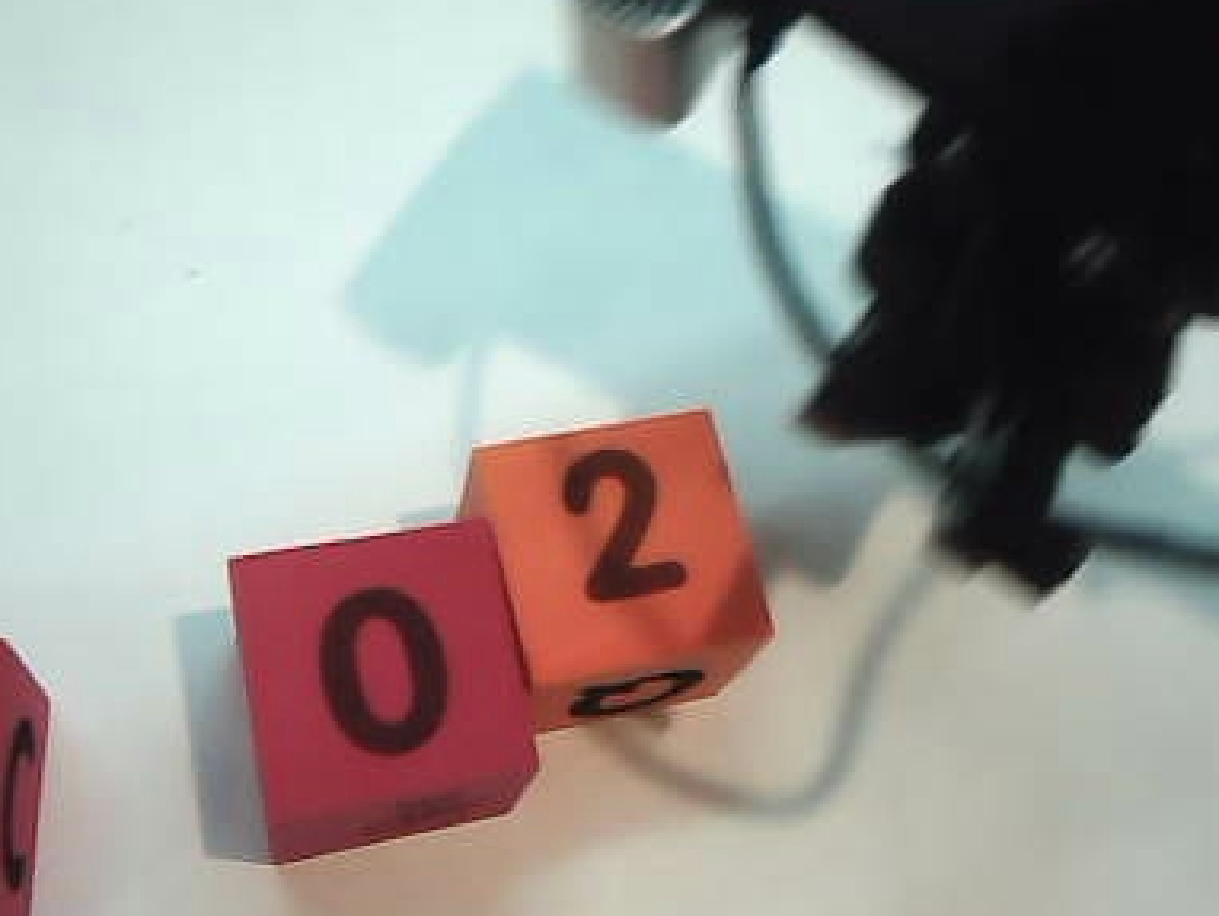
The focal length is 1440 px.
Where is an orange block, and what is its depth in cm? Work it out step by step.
Location: (617, 518)
Edge pixels: (507, 593), (749, 532)
Size in the image = √((749 - 507)² + (593 - 532)²) = 250 px
Physical size ≈ 5.1 cm
Depth = focal length × physical size / size in the image = 1440 × 5.1 / 250 = 29.4 cm
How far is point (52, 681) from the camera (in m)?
0.309
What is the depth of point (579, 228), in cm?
37.6
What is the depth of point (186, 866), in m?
0.299
